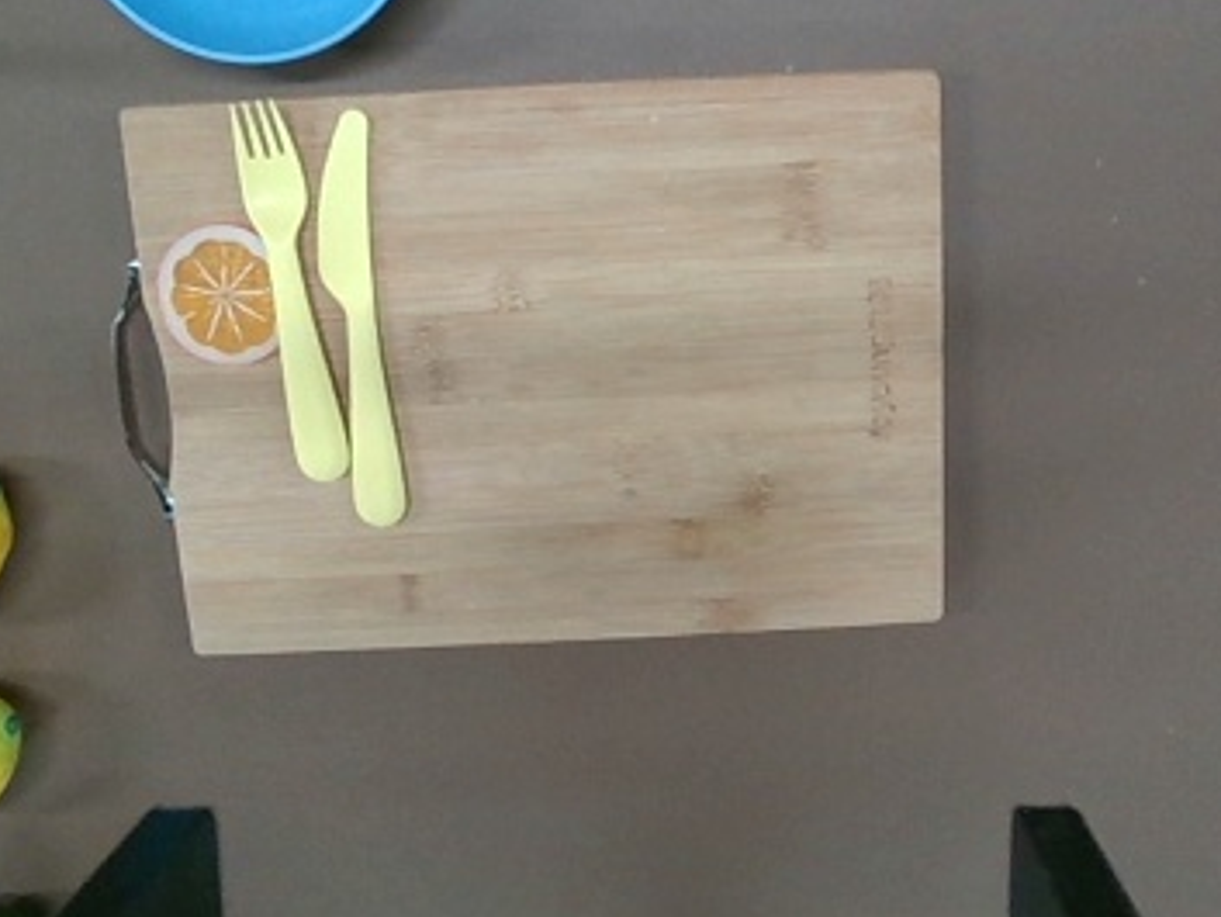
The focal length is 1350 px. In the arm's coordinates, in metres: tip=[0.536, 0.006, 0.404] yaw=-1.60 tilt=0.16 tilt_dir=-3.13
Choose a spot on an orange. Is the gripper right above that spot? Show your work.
Orange: pixel (212, 282)
Where the gripper would land: (668, 246)
Gap right in the picture ≈ -0.185 m
Gap up in the picture ≈ -0.009 m
Picture right, in the arm's axes = (cos(yaw), sin(yaw)) = (cos(-1.60), sin(-1.60)) = (-0.029, -1.000)
Picture up, in the arm's axes = (-sin(yaw), cos(yaw)) = (1.000, -0.029)
Move = gap right × picture right + gap up × picture up = -0.185 × (-0.029, -1.000) + (-0.009) × (1.000, -0.029) = (-0.004, 0.185) m
Target = tip + move = (0.536, 0.006) + (-0.004, 0.185) = (0.532, 0.191) m
Length of the move = √((-0.004)² + 0.185²) = 0.185 m
Lined up (within 0.02 m)? 0.185 ≥ 0.02, so no
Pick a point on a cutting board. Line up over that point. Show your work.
Cutting board: pixel (665, 295)
Where the gripper would land: (668, 246)
Gap right in the picture ≈ -0.001 m
Gap up in the picture ≈ -0.021 m
Picture right, in the arm's axes = (cos(yaw), sin(yaw)) = (cos(-1.60), sin(-1.60)) = (-0.029, -1.000)
Picture up, in the arm's axes = (-sin(yaw), cos(yaw)) = (1.000, -0.029)
Move = gap right × picture right + gap up × picture up = -0.001 × (-0.029, -1.000) + (-0.021) × (1.000, -0.029) = (-0.021, 0.002) m
Target = tip + move = (0.536, 0.006) + (-0.021, 0.002) = (0.515, 0.008) m
Length of the move = √((-0.021)² + 0.002²) = 0.021 m
Lined up to begin with (within 0.02 m)? 0.021 ≥ 0.02, so no
